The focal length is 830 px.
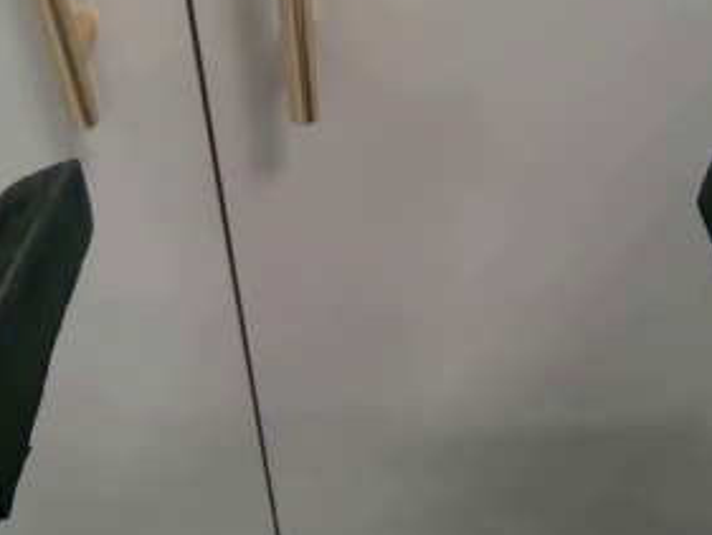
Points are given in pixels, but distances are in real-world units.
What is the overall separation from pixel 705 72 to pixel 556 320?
0.15 m

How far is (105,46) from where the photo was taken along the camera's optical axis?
28.5 cm

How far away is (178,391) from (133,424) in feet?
0.13

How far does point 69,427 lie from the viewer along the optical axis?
454 millimetres

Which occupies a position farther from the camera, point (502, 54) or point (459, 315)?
point (459, 315)

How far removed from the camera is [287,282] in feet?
1.24

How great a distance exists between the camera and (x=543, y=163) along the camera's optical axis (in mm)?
336

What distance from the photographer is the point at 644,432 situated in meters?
0.49

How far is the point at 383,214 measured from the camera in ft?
1.15

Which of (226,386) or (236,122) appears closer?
(236,122)

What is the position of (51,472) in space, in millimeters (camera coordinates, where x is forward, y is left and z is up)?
(487, 181, -121)

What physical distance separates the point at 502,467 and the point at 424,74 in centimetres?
29.4

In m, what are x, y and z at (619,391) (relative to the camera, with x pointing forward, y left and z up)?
(0.461, -0.145, -0.068)

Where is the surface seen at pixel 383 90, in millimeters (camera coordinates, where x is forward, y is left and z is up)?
(305, -10, 66)

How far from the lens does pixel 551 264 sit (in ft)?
1.25

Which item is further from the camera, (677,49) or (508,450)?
(508,450)

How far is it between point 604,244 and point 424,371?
11.8cm

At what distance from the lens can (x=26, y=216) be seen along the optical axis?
0.355 ft

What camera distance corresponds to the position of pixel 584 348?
430 millimetres

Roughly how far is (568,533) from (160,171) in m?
0.41

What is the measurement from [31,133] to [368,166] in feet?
0.43
